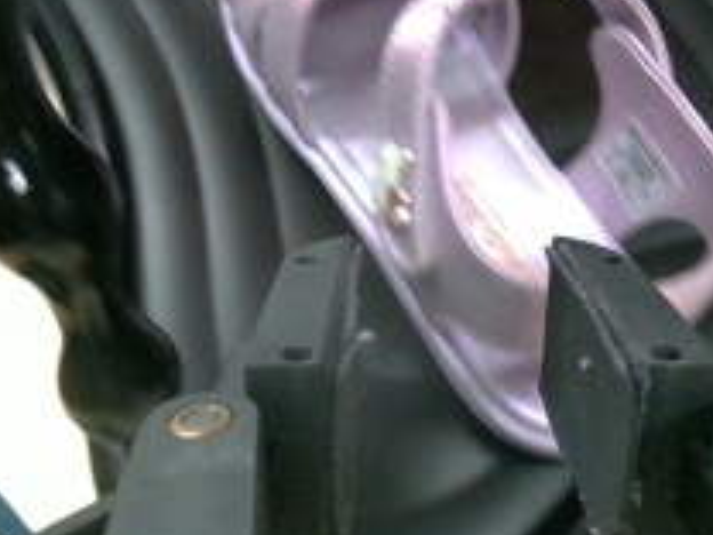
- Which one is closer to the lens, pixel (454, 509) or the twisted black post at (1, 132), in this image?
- the twisted black post at (1, 132)
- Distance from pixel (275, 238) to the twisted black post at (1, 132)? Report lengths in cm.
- about 11.7 centimetres
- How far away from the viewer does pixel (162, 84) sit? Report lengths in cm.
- about 21.4 centimetres
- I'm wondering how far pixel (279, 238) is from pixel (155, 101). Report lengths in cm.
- about 5.7 centimetres
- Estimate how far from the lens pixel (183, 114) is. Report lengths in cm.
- about 20.9 centimetres
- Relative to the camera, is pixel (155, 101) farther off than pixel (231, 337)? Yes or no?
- yes
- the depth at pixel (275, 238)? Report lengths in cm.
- about 19.2 centimetres
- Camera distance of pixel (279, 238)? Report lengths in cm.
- about 19.2 centimetres
